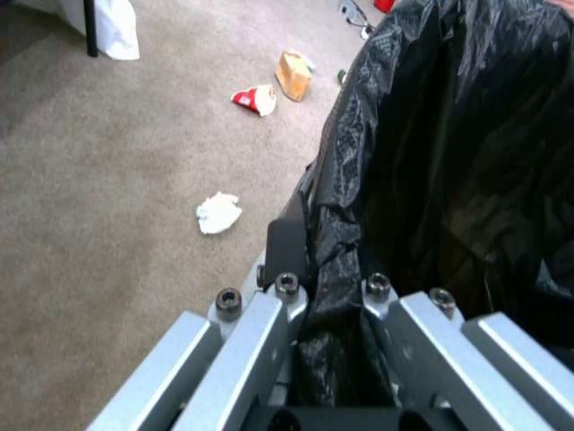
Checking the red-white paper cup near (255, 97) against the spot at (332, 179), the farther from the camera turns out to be the red-white paper cup near (255, 97).
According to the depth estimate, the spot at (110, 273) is 52cm from the camera.
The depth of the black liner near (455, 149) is 17cm.
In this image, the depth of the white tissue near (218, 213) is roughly 66cm.
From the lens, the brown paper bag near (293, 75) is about 111cm away.
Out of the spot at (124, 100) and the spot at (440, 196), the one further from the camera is the spot at (124, 100).
